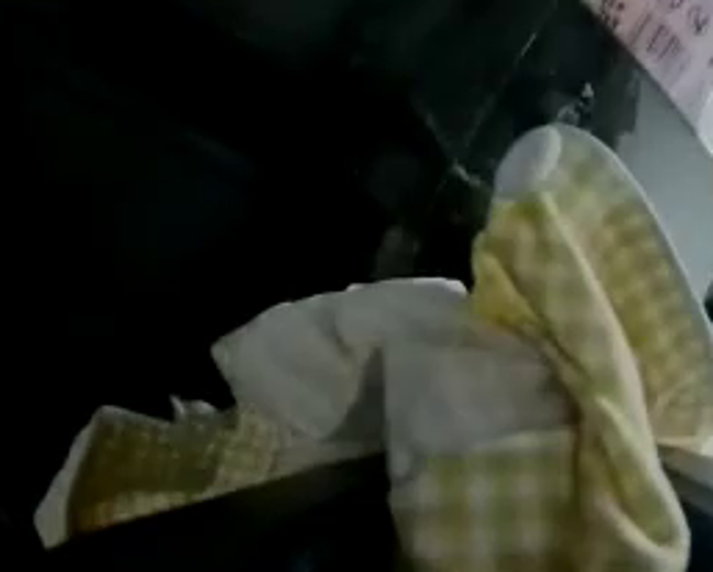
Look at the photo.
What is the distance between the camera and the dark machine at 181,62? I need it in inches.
~5.4 in
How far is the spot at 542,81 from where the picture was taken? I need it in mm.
~149 mm
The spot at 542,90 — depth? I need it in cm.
~15.0 cm
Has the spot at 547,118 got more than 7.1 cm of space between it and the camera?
yes
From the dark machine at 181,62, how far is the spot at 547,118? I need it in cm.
~14.3 cm
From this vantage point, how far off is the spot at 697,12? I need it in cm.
~15.9 cm
